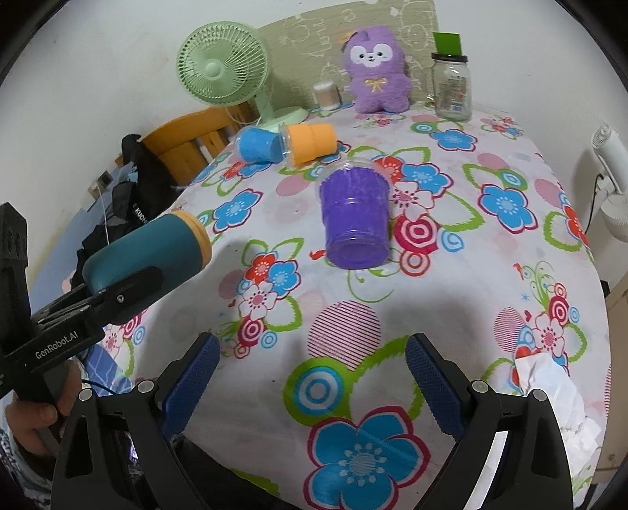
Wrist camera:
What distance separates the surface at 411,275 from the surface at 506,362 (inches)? 4.5 inches.
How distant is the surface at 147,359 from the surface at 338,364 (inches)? 9.0 inches.
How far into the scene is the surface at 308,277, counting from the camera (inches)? 9.1 inches.
